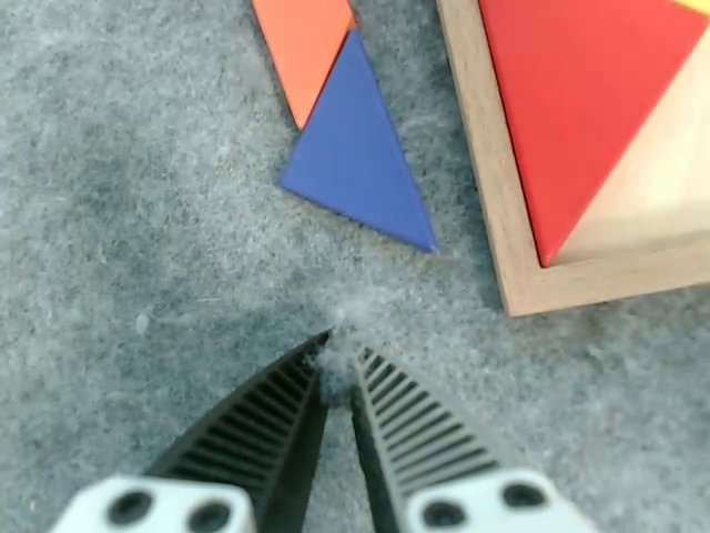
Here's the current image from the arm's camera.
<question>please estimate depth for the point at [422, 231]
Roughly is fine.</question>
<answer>13 centimetres</answer>
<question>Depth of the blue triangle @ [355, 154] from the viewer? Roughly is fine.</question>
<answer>13 centimetres</answer>
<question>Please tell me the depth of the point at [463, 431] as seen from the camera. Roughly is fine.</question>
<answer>9 centimetres</answer>
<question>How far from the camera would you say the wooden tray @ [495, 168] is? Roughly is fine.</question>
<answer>13 centimetres</answer>
